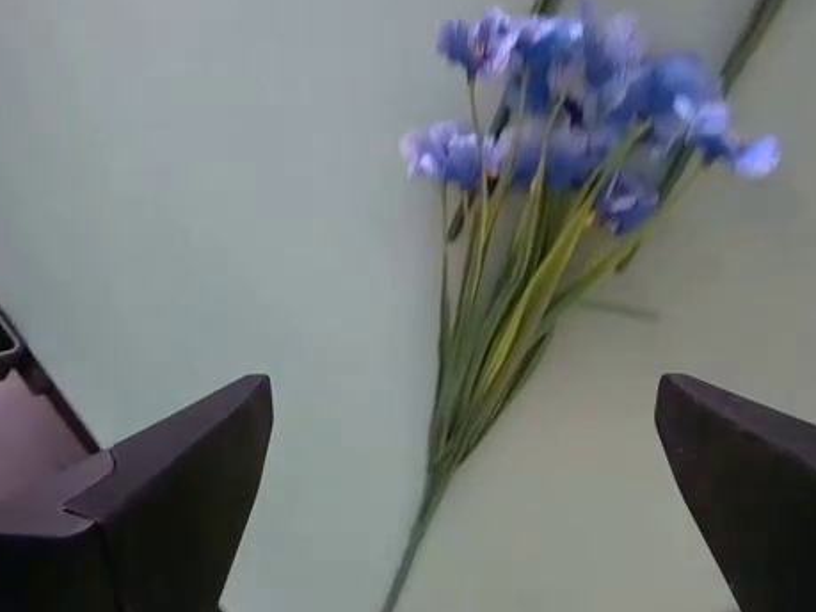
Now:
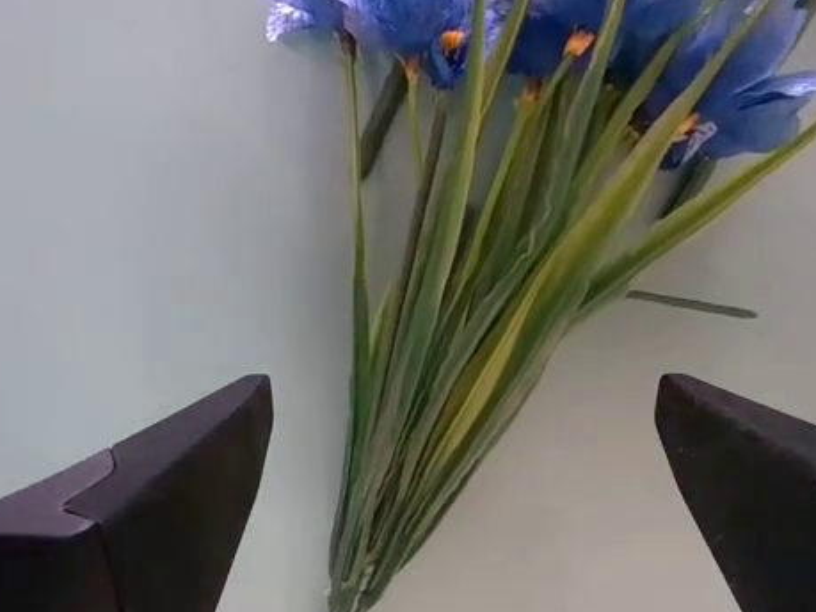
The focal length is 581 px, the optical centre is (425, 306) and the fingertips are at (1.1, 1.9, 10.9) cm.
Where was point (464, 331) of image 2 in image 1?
[491, 317]
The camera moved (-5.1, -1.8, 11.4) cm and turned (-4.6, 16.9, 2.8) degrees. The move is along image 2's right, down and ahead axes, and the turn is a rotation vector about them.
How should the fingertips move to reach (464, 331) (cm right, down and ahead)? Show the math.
Match in image 1: (491, 317)
Lens distortion: small
Corrected for the turn = (491, 317) rotated by (4.6, -16.9, -2.8) degrees = (317, 271)
Parallax in x = 317 − 464 = -147 px
Pixels from centre = 317 − 425 = -108 px
Depth = (focal length × move right − pixels from centre × move ahead) / parallax = (581 × (-5.1) − (-108) × 11.4) / (-147) = (-2963.1 − (-1231.2)) / (-147) = -1731.9 / (-147) = 11.8 cm
Right of the camera = (x − centre x) × depth / focal length = (464 − 425) × 11.8 / 581 = 0.8 cm
Down from the camera = (y − centre y) × depth / focal length = (331 − 306) × 11.8 / 581 = 0.5 cm
Offset = (right, down, depth) − fingertips = (0.8, 0.5, 11.8) − (1.1, 1.9, 10.9) = (-0.3, -1.4, 0.9) cm
Between the fingers? maybe
